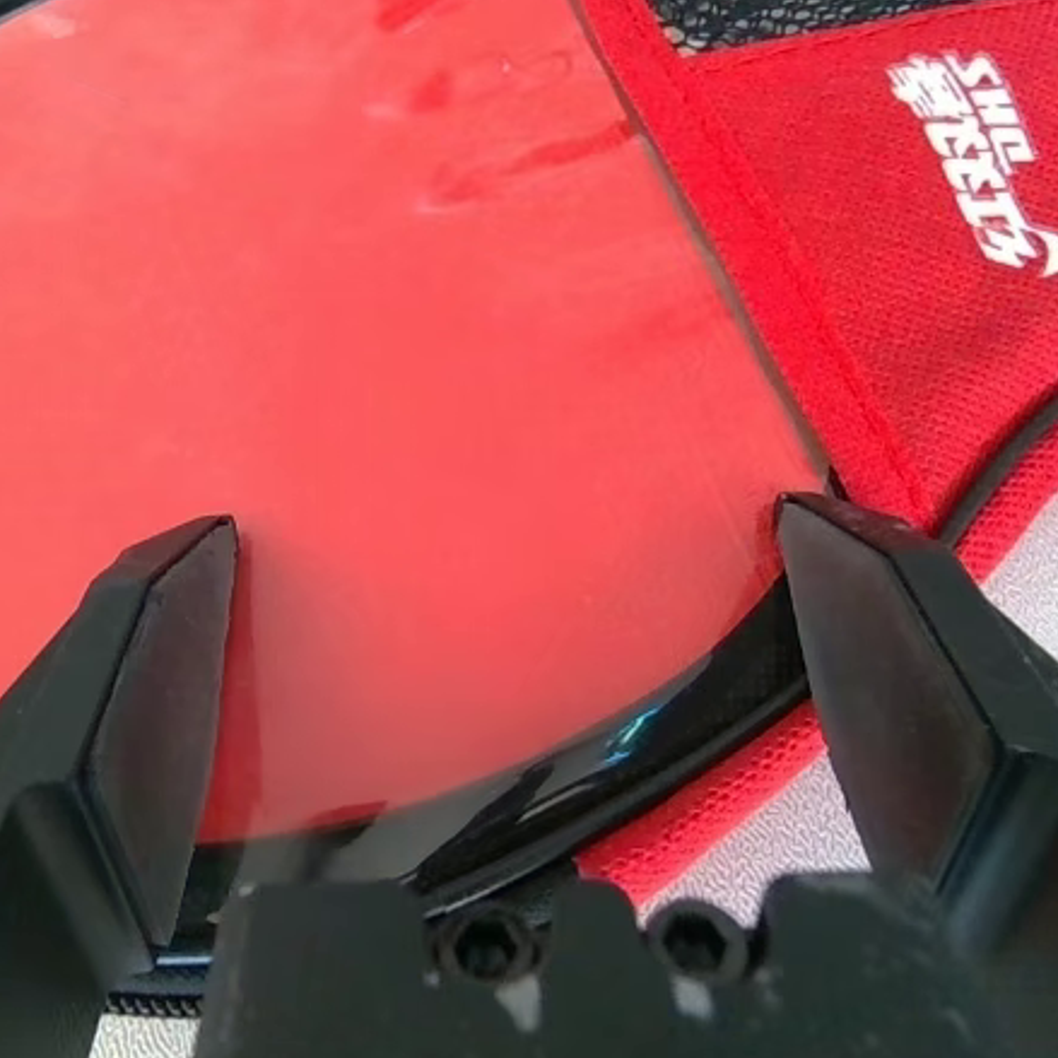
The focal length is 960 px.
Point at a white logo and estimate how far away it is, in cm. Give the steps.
Location: (970, 114)
Endpoints: (951, 182), (1031, 142)
Apparent size = √((1031 - 951)² + (182 - 142)²) = 89 px
Real size ≈ 1.5 cm
Depth = focal length × real size / apparent size = 960 × 1.5 / 89 = 16.2 cm
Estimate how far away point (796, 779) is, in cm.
12.8
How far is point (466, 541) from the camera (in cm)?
13.2
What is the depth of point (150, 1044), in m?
0.12
